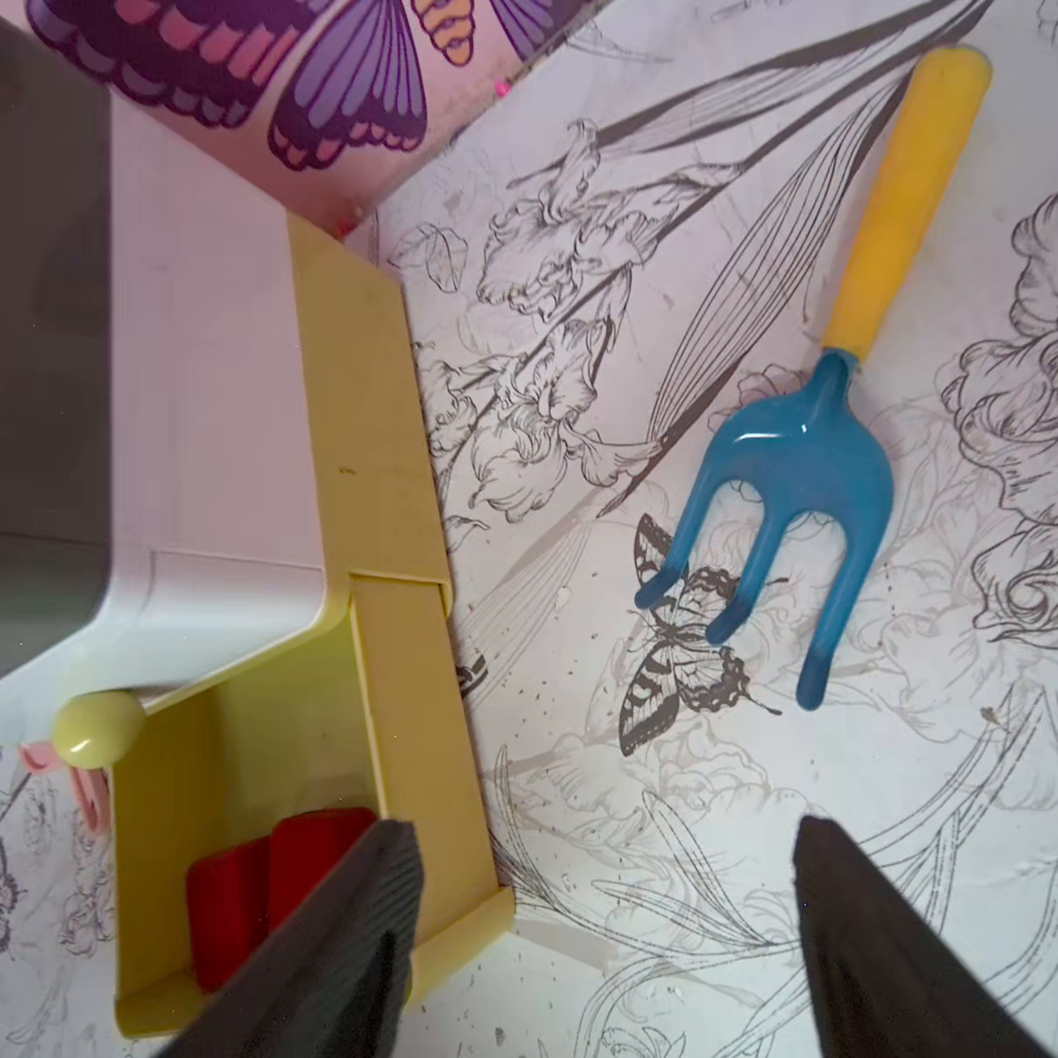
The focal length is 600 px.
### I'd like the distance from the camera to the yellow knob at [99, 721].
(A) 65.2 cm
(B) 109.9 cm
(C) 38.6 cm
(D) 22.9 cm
D

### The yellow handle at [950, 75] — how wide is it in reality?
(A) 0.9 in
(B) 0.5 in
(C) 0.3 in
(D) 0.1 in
A

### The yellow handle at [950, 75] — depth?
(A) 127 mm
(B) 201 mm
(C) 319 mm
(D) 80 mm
B

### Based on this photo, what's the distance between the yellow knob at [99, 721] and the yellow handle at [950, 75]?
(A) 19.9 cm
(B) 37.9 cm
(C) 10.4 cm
B

